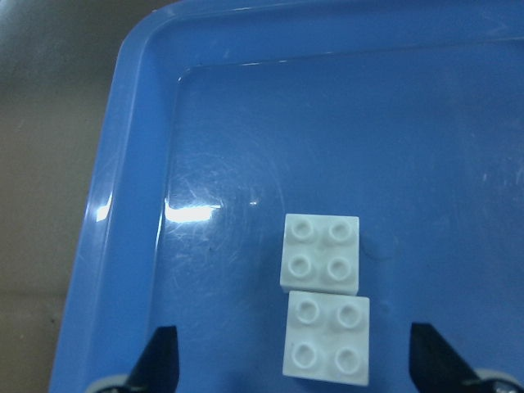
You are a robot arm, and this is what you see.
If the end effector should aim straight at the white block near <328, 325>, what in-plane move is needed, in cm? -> Right by 1.4 centimeters; up by 0.8 centimeters
